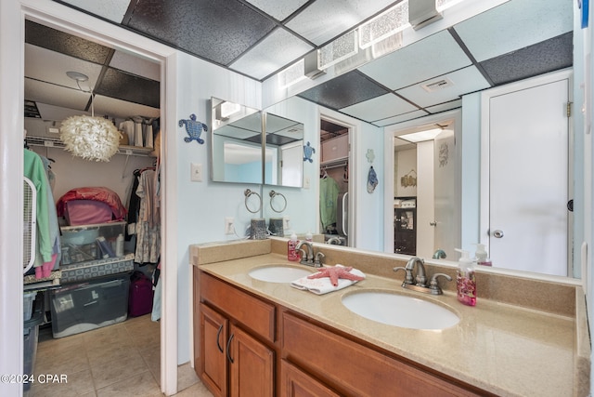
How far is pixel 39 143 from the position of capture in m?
2.38

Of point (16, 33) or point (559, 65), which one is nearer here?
point (559, 65)

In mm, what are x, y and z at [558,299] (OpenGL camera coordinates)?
(844, -327, -824)

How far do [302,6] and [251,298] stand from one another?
1.45 m

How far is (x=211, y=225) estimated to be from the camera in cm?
176

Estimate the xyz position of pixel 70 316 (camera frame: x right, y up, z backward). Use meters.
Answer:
(-2.07, -1.08, -2.33)

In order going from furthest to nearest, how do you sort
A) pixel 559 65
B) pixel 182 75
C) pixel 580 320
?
1. pixel 182 75
2. pixel 559 65
3. pixel 580 320

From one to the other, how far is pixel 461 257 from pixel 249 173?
147 centimetres

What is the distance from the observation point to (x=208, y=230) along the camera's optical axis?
174cm

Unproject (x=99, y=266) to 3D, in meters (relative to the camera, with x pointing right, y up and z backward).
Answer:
(-1.94, -0.67, -2.50)

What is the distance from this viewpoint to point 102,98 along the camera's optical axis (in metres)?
2.39

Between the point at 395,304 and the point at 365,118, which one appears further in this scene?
the point at 365,118

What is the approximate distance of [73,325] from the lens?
234cm

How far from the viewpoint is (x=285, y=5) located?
1.28m

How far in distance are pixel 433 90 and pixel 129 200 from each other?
3160 millimetres

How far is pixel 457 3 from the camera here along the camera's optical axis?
43.8 inches

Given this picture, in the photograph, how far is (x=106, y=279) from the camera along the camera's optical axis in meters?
2.54

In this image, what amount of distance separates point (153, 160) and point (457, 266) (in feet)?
11.0

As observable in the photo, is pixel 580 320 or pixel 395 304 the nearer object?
pixel 580 320

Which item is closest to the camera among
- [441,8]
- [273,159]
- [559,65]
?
[559,65]

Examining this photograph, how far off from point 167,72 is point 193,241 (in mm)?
1072

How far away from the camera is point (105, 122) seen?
7.22 ft

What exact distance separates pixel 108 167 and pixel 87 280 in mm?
1226
